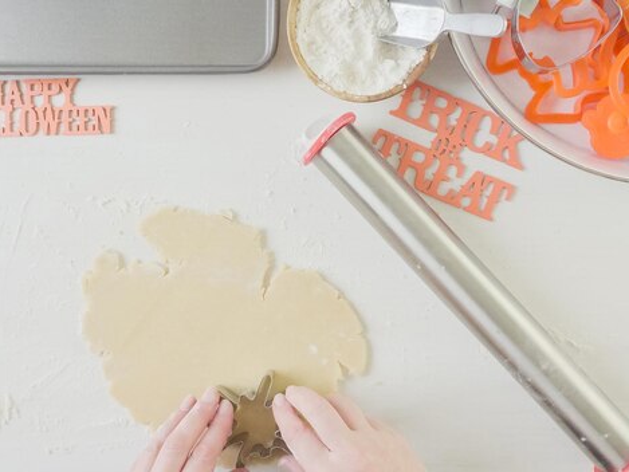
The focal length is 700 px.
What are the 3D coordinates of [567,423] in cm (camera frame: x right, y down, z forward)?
(22, 17, 61)

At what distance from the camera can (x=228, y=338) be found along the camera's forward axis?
657 millimetres

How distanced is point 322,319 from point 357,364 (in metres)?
0.05

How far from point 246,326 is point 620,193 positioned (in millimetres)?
376

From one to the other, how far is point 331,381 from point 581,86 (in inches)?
13.8

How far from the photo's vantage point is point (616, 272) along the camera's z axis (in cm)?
66

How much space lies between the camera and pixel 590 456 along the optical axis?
2.03 feet

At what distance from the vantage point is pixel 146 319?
25.9 inches

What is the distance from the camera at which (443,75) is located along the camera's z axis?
2.18 feet

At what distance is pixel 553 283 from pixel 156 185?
39 cm

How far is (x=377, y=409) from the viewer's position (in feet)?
2.18

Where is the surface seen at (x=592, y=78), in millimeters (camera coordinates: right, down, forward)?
(251, -142, 628)

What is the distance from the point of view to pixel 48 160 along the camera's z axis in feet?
2.19

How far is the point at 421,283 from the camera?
664mm

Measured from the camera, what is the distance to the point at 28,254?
2.19 ft

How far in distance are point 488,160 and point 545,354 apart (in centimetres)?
19

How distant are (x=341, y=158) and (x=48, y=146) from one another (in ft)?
0.92

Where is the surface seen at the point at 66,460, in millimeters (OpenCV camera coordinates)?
(-233, 211, 664)
